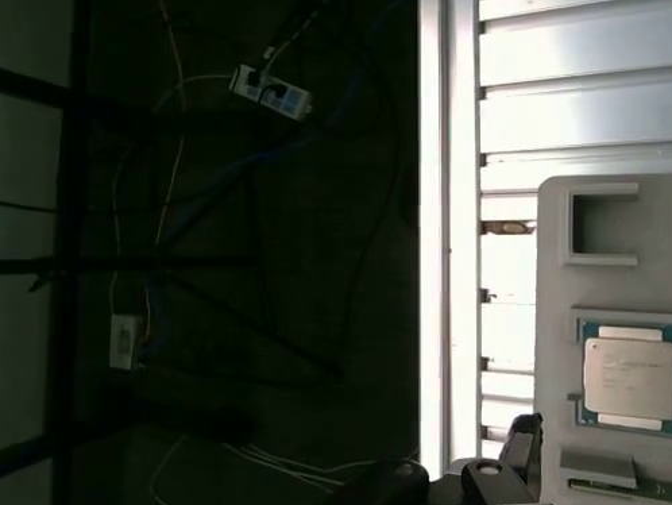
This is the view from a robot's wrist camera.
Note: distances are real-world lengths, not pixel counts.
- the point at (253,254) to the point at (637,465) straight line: 1.1 metres
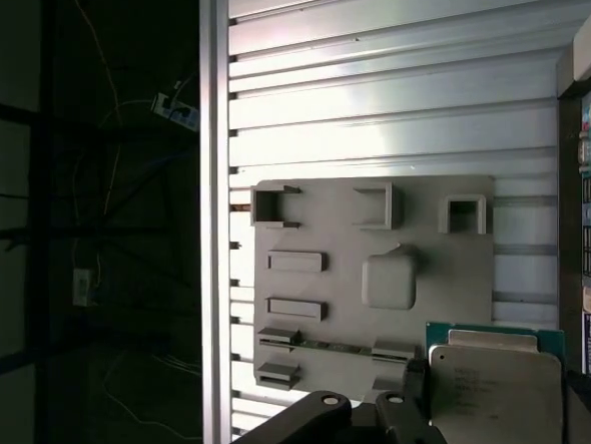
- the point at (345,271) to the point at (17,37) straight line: 1.7 metres
